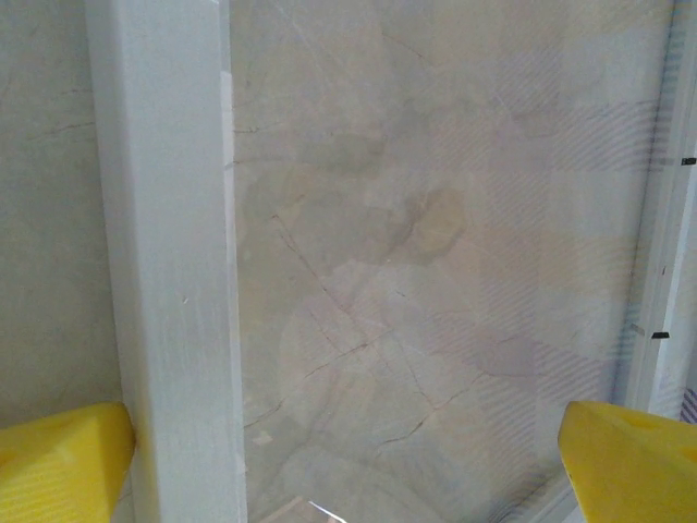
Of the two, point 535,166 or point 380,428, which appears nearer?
point 380,428

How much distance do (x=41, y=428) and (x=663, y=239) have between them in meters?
0.372

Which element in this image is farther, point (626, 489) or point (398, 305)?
point (398, 305)

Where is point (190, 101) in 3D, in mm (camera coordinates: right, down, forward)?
(-31, -33, 88)

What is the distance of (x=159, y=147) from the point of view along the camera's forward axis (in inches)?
3.37

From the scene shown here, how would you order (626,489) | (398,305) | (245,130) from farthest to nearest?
(398,305), (245,130), (626,489)

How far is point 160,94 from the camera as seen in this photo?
0.084m

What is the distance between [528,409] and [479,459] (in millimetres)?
46

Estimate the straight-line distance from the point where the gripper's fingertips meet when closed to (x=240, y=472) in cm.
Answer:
3.8

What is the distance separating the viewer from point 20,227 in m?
0.084

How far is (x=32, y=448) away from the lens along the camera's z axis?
69mm

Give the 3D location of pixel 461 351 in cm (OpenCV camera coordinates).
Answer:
(5.2, 3.9, 18.7)

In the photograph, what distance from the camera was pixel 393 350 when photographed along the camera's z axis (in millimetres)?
159

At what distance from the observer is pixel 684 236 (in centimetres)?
30.1

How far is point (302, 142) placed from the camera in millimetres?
120

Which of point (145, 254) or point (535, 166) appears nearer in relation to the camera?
point (145, 254)

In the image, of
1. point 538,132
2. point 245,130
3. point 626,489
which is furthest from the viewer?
point 538,132

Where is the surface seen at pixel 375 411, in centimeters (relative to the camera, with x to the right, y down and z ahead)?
(1.2, 5.5, 15.8)

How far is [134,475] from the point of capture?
0.338 ft

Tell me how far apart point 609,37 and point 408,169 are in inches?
6.51

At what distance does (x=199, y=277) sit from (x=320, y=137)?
55mm

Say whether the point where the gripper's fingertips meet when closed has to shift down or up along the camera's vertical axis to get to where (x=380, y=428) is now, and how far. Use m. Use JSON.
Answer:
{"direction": "down", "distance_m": 0.028}

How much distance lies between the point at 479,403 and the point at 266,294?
0.133 metres

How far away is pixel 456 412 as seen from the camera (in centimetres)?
19.3

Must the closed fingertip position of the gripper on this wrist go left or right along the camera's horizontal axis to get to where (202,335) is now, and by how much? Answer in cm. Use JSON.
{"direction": "left", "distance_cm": 3.3}

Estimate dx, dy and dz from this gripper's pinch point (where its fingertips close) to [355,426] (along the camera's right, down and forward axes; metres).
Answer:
(0.004, 0.024, 0.061)

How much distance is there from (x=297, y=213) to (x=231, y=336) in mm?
41
